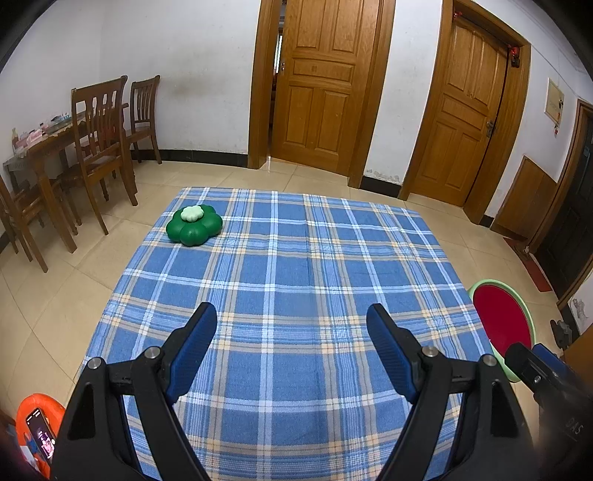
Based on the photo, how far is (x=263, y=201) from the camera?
1.491 feet

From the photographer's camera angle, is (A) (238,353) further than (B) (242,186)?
No

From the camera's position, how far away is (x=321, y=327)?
0.26 meters

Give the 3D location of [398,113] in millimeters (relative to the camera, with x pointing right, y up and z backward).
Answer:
(779, 980, -1367)

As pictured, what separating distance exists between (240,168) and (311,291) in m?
1.85

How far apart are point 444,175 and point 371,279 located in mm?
2109

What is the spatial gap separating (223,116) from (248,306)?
1.89 m

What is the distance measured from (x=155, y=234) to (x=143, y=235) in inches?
41.73

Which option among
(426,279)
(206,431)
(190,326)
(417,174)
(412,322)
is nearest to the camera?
(190,326)

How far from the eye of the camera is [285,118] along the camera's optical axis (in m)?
1.86

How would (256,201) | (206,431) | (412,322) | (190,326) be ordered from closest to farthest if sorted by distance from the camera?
(190,326) → (206,431) → (412,322) → (256,201)

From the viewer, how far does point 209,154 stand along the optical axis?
1.90 m

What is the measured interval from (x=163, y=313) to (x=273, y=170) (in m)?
1.85

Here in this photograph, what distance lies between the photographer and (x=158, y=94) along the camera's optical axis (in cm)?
151.5

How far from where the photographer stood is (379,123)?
1456 millimetres

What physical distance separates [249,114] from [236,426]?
193.0 centimetres

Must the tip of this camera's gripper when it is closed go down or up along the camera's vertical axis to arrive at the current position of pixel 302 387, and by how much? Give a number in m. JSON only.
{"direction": "down", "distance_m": 0.110}

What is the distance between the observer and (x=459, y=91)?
4.039ft

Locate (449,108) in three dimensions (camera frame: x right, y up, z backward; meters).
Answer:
(1.351, 1.189, -1.364)

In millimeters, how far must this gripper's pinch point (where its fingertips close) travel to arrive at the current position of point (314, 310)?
153

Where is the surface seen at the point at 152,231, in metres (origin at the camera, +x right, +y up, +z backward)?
(-0.250, 0.023, -0.349)

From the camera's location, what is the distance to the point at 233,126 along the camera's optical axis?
169.8cm

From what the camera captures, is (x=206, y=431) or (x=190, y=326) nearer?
(x=190, y=326)

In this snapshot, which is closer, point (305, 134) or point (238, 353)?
point (238, 353)

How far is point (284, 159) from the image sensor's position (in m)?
2.11

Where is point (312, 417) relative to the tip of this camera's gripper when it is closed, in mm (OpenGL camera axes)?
(18, -132, -42)

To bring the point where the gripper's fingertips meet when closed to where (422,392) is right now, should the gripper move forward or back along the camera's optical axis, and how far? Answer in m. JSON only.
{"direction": "back", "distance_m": 0.079}
